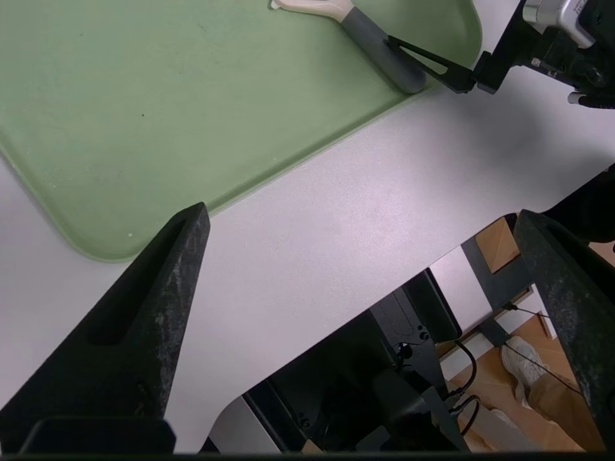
I need to know which of point (594, 289) and point (406, 440) is farther from the camera.
(A) point (594, 289)
(B) point (406, 440)
(B) point (406, 440)
What distance separates point (366, 47) from point (406, 440)?
(A) 69 centimetres
(B) 36 centimetres
(B) 36 centimetres
How far is point (210, 93) to point (17, 101)?
(A) 13 centimetres
(B) 18 centimetres
(A) 13 centimetres
Which is farther away in this picture, point (582, 403) or point (366, 47)?
(A) point (582, 403)
(B) point (366, 47)
(A) point (582, 403)
What's the as-the-crow-flies distance from point (17, 166) to point (594, 289)?
(A) 33 centimetres
(B) 16 centimetres
(A) 33 centimetres
What is the distance between the camera and point (17, 166)?
(A) 14 centimetres
(B) 29 centimetres
(B) 29 centimetres
From the camera, how far is point (17, 101)?
(A) 15 centimetres
(B) 29 centimetres
(B) 29 centimetres
